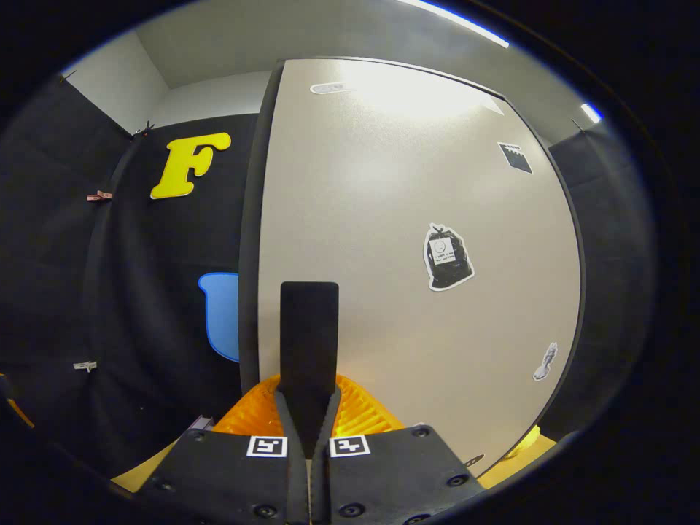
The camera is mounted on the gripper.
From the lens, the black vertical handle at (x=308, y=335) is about 10.9 centimeters away.
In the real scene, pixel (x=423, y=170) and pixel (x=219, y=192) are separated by 63.5 centimeters, point to point.
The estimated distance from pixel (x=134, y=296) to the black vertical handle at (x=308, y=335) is 74.7 centimeters.
